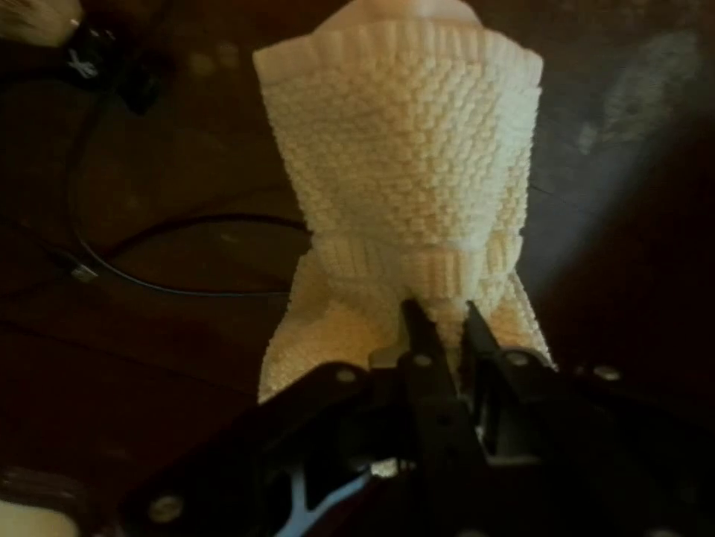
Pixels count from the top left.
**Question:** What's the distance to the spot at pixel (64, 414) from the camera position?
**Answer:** 371 mm

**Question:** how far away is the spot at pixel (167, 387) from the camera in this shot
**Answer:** 433 mm

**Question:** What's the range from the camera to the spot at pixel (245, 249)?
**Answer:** 390 mm

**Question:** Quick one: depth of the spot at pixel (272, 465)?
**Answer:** 94 mm

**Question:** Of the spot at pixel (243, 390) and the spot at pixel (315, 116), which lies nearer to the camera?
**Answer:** the spot at pixel (315, 116)

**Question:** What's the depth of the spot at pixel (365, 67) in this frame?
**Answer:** 142 mm

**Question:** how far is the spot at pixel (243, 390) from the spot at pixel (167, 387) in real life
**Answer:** 61 mm

